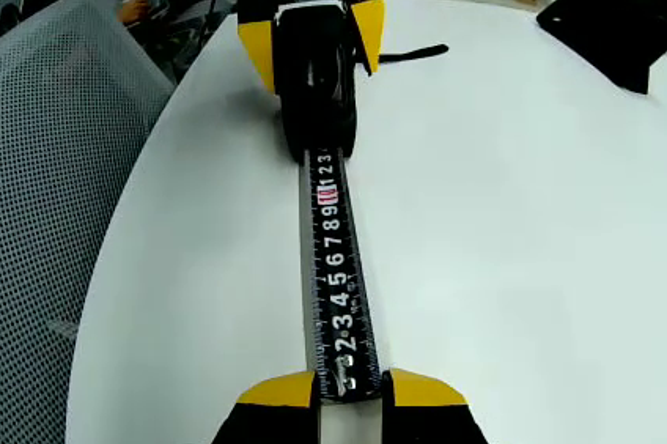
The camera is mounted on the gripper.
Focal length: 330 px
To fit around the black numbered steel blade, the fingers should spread 23 mm.
